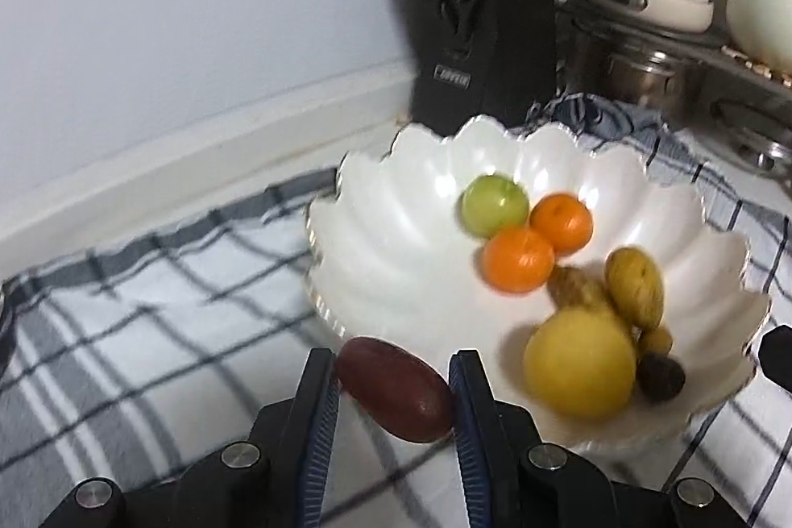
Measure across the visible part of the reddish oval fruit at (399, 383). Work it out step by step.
Physical size ≈ 1.8 cm
Opposite edges: (373, 419), (418, 359)
Apparent size = √((418 - 373)² + (419 - 359)²) = 75 px
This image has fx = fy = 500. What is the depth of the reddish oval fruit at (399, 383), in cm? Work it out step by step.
Depth = focal length · physical size / apparent size = 500 · 1.8 / 75 = 12.0 cm
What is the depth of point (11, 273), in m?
0.313
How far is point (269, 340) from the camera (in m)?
0.296
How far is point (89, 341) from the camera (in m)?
0.284
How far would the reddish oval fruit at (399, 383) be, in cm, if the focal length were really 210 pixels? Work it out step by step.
Depth = focal length · physical size / apparent size = 210 · 1.8 / 75 = 5.0 cm
